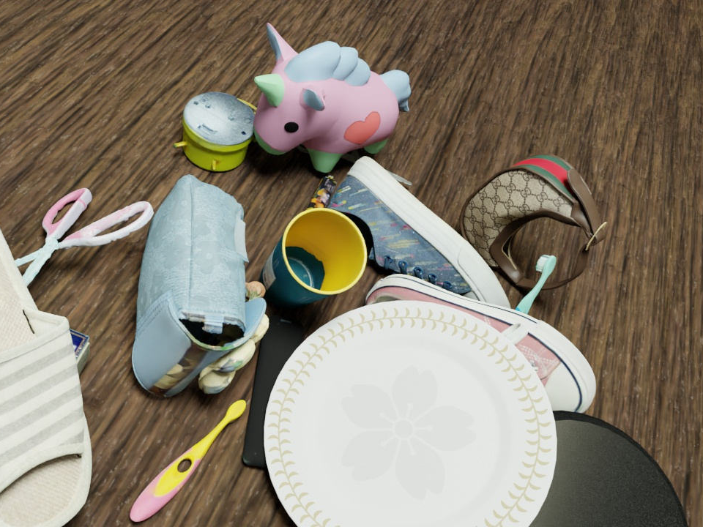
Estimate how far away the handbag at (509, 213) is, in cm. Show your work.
Edge pixels: (494, 175), (581, 274)
True size across the line of sight ≈ 14.2 cm
Size in the image = √((581 − 494)² + (274 − 175)²) = 132 px
Focal length ≈ 670 px
Depth = focal length × true size / size in the image = 670 × 14.2 / 132 = 72.1 cm
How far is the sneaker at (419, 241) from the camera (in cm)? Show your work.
Edge pixels: (351, 167), (510, 307)
True size across the line of sight ≈ 22.8 cm
Size in the image = √((510 − 351)² + (307 − 167)²) = 212 px
Depth = focal length × true size / size in the image = 670 × 22.8 / 212 = 72.1 cm
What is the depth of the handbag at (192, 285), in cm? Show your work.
Edge pixels: (192, 175), (172, 396)
True size across the line of sight ≈ 20.2 cm
Size in the image = √((192 − 172)² + (396 − 175)²) = 222 px
Depth = focal length × true size / size in the image = 670 × 20.2 / 222 = 61.0 cm
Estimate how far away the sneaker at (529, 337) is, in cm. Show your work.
Edge pixels: (381, 279), (593, 399)
True size across the line of sight ≈ 23.6 cm
Size in the image = √((593 − 381)² + (399 − 279)²) = 244 px
Depth = focal length × true size / size in the image = 670 × 23.6 / 244 = 64.8 cm
